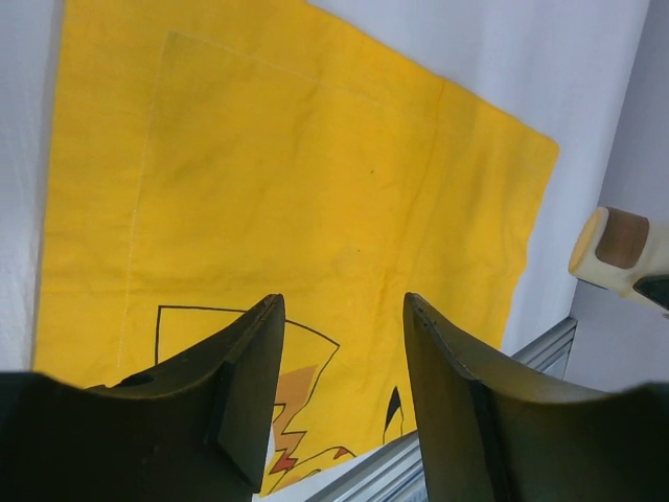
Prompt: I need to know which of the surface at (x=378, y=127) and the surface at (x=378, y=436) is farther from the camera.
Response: surface at (x=378, y=436)

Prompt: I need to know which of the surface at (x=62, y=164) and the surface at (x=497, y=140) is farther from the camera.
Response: surface at (x=497, y=140)

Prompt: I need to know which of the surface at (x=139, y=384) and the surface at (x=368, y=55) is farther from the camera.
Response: surface at (x=368, y=55)

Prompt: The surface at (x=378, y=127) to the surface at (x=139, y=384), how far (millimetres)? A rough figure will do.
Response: 285

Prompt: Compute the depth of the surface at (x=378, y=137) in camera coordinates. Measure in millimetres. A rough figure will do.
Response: 323

